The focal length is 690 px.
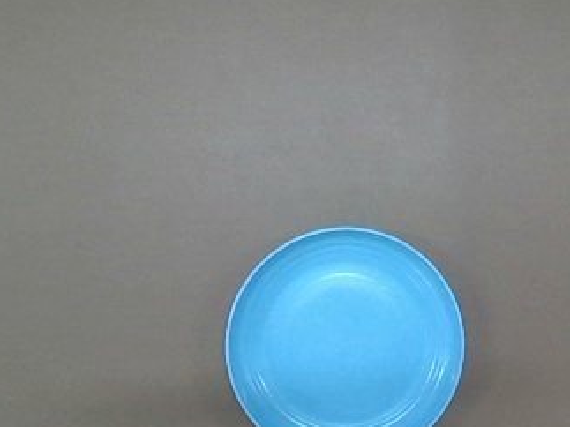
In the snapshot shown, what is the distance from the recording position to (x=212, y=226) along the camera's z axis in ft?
1.94

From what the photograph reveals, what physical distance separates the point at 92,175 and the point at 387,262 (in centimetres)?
25.9

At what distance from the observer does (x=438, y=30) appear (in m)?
0.58

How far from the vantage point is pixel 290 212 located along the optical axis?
0.59m

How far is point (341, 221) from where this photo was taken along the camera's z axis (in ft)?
1.92

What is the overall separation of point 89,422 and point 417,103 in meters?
0.39

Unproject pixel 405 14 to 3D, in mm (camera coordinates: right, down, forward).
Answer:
(103, -170, 587)

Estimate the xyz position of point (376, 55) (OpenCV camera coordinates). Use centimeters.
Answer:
(7.9, -13.5, 58.7)

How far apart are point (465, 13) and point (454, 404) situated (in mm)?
338

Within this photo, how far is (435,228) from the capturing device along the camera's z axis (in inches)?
22.81

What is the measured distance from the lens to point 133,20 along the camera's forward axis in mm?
600

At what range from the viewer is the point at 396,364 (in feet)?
1.87

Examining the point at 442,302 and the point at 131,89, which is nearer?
the point at 442,302

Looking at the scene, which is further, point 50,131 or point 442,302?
point 50,131

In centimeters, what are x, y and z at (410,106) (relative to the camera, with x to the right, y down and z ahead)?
(10.8, -9.1, 58.4)

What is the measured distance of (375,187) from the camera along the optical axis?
0.58 meters

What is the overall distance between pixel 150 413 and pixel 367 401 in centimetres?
18.5

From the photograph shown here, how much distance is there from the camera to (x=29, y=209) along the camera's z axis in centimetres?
60.0

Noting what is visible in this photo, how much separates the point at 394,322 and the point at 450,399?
80mm

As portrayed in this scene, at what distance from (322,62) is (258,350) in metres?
0.25
